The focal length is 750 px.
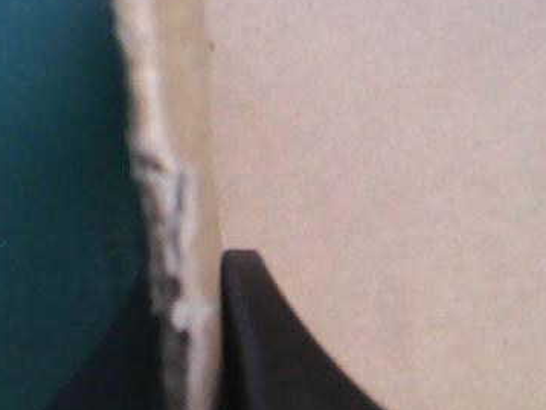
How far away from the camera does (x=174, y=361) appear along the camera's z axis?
8.7 centimetres

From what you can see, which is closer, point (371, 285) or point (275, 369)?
point (275, 369)

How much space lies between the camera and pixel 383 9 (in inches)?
7.16

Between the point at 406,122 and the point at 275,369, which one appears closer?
the point at 275,369

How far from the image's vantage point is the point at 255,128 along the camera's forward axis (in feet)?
0.605

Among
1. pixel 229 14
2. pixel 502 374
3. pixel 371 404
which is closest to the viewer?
pixel 371 404

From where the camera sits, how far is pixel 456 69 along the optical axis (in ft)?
0.622

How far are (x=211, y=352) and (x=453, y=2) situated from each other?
122 mm

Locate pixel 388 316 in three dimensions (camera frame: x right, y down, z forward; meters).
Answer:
(0.029, 0.028, 0.205)

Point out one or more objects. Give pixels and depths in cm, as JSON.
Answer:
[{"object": "box", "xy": [433, 89], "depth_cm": 19.0}]

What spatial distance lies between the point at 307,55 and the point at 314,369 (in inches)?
4.32

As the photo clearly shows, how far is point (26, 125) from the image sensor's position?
17.7 cm

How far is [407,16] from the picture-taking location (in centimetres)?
18.3

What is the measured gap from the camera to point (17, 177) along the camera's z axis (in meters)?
0.180

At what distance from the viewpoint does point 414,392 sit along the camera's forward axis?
0.212 m

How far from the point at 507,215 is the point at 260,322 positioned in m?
0.124

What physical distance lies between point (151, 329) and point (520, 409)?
15.4 cm

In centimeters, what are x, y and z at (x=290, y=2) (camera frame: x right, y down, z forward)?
(0.4, -4.8, 17.7)
